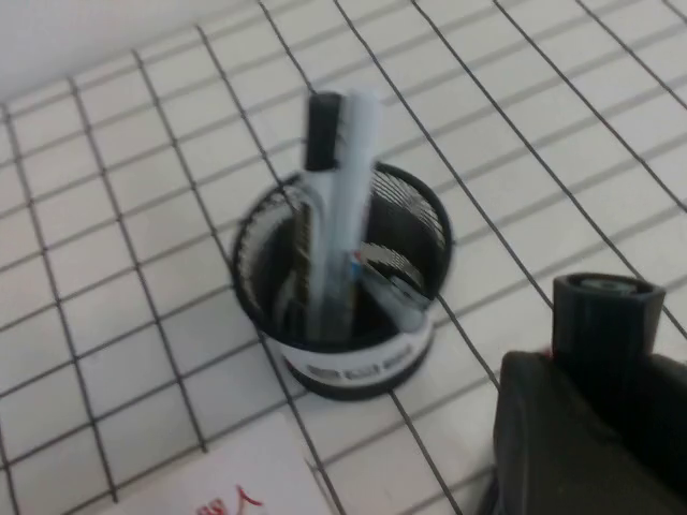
The 3D distance between the spot at pixel x=320, y=287 and the spot at pixel x=69, y=17 comes to 29 centimeters.
From the viewpoint of this photo, the spot at pixel x=563, y=268 is 36 centimeters away.
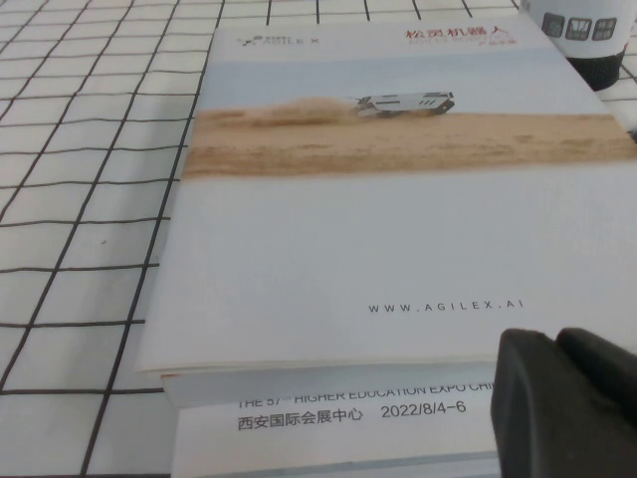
The 3D distance between the spot at pixel x=472, y=268 and the spot at pixel x=396, y=126 comes to 11 centimeters.
From the viewpoint of this photo, the spot at pixel x=472, y=268 is 23 centimeters away.
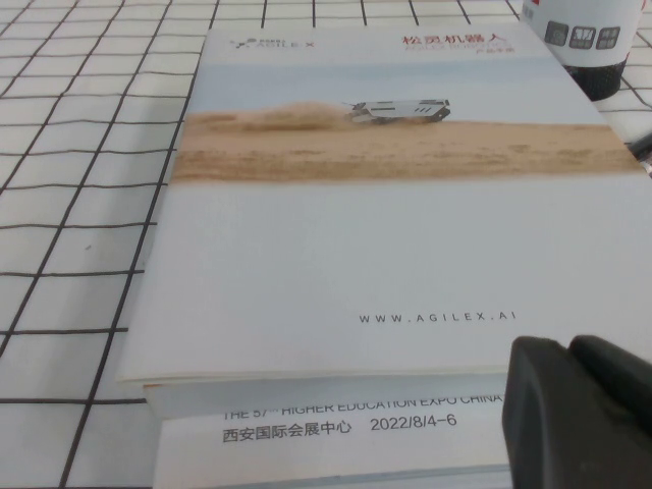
The 3D distance between the spot at pixel x=595, y=388 and the spot at pixel x=121, y=300 comes to 26 centimeters.
From the viewpoint of this photo, the spot at pixel x=213, y=236 is 25 centimeters away.
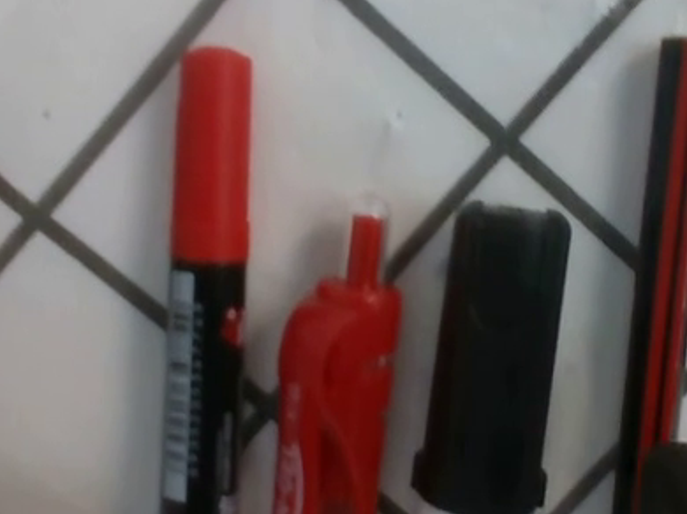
The 3D distance between the spot at pixel x=273, y=375 and the spot at pixel x=638, y=13 comes to 7 centimeters.
From the viewpoint of this photo, the spot at pixel x=90, y=321 is 14 centimeters away.
